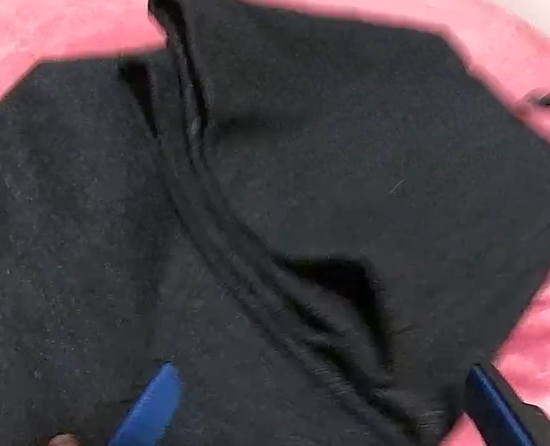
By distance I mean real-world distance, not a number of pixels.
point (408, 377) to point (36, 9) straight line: 453 mm.
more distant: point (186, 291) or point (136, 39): Point (136, 39).
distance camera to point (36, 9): 300 mm.
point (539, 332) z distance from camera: 167 mm.
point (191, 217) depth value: 146 mm.
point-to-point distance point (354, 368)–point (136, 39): 282 mm.
